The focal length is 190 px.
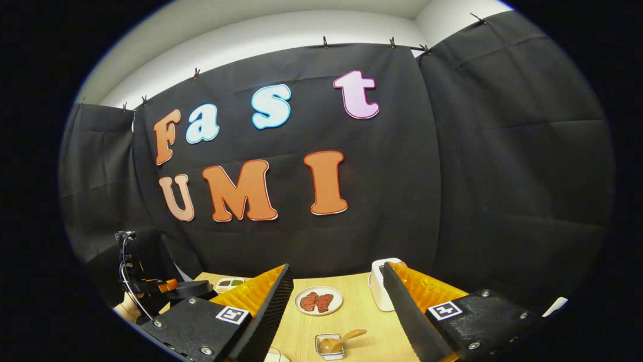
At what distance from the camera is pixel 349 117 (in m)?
0.755

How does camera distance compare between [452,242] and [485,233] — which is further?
[452,242]

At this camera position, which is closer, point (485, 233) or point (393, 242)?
point (485, 233)

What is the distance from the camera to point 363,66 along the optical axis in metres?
0.720

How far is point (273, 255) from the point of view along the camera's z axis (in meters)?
0.834

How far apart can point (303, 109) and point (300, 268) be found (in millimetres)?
837

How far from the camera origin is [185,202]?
822mm

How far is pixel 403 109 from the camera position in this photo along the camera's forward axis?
2.448ft

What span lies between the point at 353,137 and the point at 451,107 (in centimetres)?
50.2

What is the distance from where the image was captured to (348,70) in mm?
727

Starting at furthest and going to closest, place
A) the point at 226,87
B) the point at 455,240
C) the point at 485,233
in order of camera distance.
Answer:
1. the point at 226,87
2. the point at 455,240
3. the point at 485,233

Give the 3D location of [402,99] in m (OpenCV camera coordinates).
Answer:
(0.371, -0.430, 0.741)

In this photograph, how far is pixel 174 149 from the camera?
786mm

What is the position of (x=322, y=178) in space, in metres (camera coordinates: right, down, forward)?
(0.002, -0.010, 0.782)

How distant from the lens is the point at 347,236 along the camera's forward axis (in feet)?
2.642

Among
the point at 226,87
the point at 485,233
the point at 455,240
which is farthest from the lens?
the point at 226,87

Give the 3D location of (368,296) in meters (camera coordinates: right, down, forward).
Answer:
(0.172, 0.511, 0.585)

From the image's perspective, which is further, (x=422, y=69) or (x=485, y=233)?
(x=422, y=69)

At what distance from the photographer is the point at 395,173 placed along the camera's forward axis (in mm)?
772

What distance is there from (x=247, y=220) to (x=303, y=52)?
0.956 metres

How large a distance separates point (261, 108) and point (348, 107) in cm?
38.1

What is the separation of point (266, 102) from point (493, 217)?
1089 millimetres

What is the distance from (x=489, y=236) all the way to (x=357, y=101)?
0.856 m
